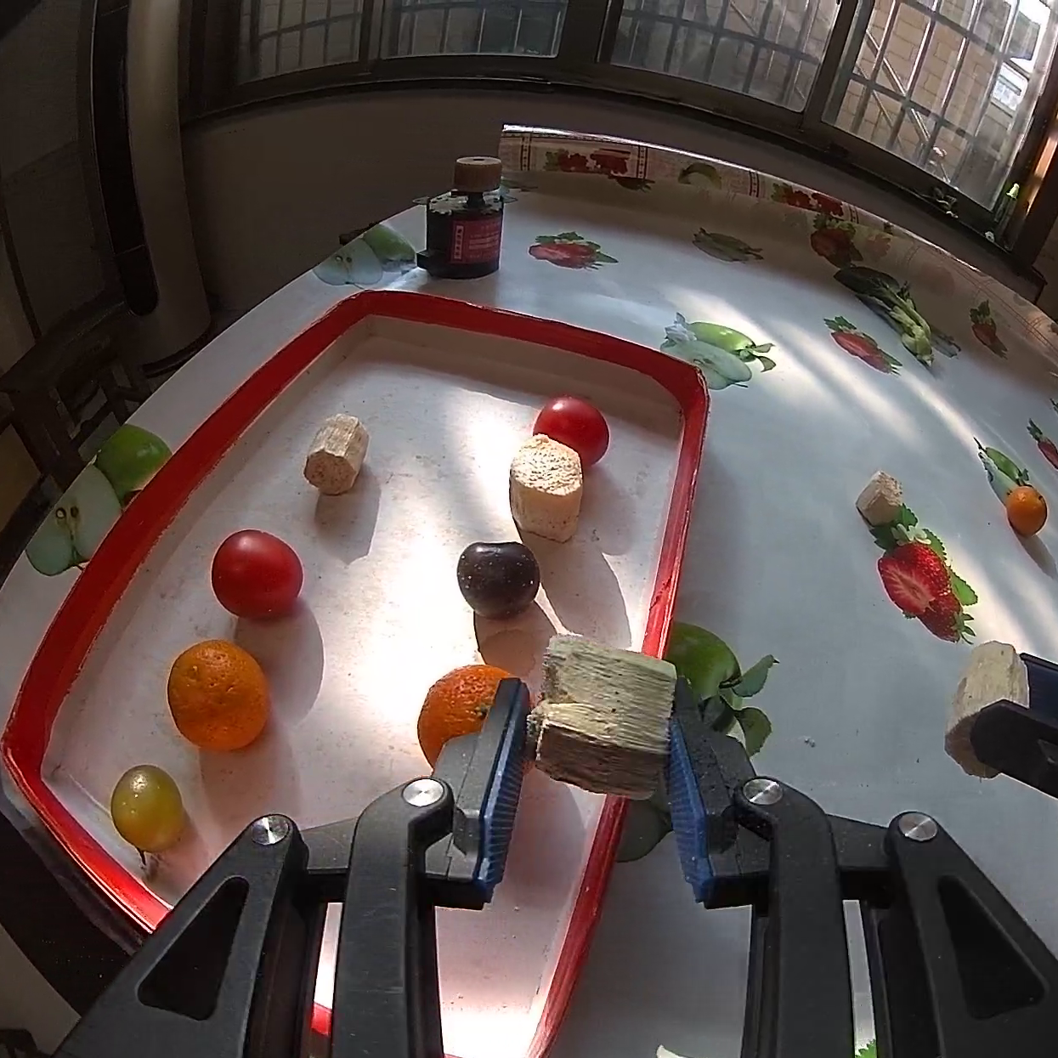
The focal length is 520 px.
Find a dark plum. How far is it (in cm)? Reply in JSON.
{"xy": [499, 580], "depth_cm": 16.9}
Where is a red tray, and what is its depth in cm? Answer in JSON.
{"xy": [686, 476], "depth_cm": 21.6}
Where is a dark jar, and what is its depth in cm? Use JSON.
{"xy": [466, 223], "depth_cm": 30.7}
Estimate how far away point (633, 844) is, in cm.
14.7
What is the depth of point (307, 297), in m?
0.275
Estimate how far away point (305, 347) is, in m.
0.230
